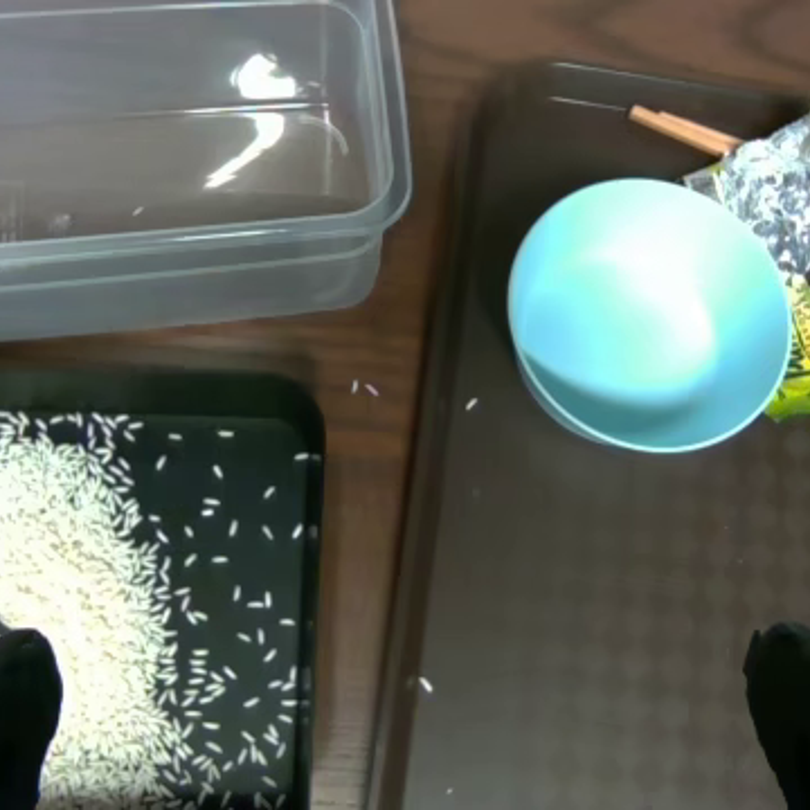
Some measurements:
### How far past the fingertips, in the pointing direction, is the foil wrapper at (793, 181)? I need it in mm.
268 mm

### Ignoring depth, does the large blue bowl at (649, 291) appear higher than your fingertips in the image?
Yes

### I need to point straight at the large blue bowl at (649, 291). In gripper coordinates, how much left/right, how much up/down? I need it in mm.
115 mm right, then 31 mm down

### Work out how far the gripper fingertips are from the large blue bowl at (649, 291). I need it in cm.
29.1 cm

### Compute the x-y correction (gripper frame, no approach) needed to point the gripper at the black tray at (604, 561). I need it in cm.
8.7 cm right, then 13.0 cm down

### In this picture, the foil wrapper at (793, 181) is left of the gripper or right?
Right

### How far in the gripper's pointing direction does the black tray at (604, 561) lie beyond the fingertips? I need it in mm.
188 mm

